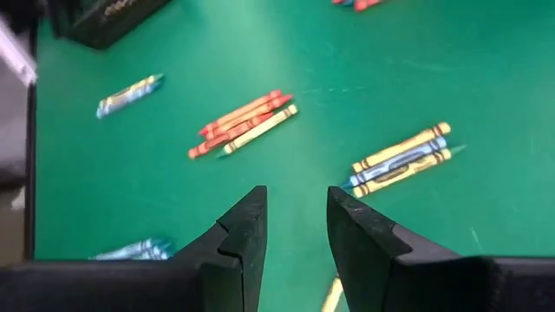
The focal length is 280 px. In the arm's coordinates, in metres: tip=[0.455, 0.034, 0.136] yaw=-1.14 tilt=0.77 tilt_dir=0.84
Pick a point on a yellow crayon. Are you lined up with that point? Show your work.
Yellow crayon: pixel (438, 130)
Where the gripper would land if it went straight down: (347, 227)
Offset right in the image ~ 0.077 m
Offset up in the image ~ 0.071 m
Image right, in the arm's axes = (cos(yaw), sin(yaw)) = (cos(-1.14), sin(-1.14)) = (0.418, -0.909)
Image up, in the arm's axes = (-sin(yaw), cos(yaw)) = (0.909, 0.418)
Move = offset right * image right + offset up * image up = 0.077 * (0.418, -0.909) + 0.071 * (0.909, 0.418) = (0.097, -0.040) m
Target = tip + move = (0.455, 0.034) + (0.097, -0.040) = (0.552, -0.006) m
Length of the move = sqrt(0.097**2 + (-0.040)**2) = 0.105 m
Lined up (within 0.02 m)? 0.105 >= 0.02, so no
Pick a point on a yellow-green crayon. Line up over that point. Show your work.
Yellow-green crayon: pixel (280, 117)
Where the gripper would land if it went straight down: (347, 227)
Offset right in the image ~ -0.051 m
Offset up in the image ~ 0.099 m
Image right, in the arm's axes = (cos(yaw), sin(yaw)) = (cos(-1.14), sin(-1.14)) = (0.418, -0.909)
Image up, in the arm's axes = (-sin(yaw), cos(yaw)) = (0.909, 0.418)
Move = offset right * image right + offset up * image up = -0.051 * (0.418, -0.909) + 0.099 * (0.909, 0.418) = (0.069, 0.088) m
Target = tip + move = (0.455, 0.034) + (0.069, 0.088) = (0.524, 0.122) m
Length of the move = sqrt(0.069**2 + 0.088**2) = 0.112 m
Already lined up (within 0.02 m)? 0.112 >= 0.02, so no
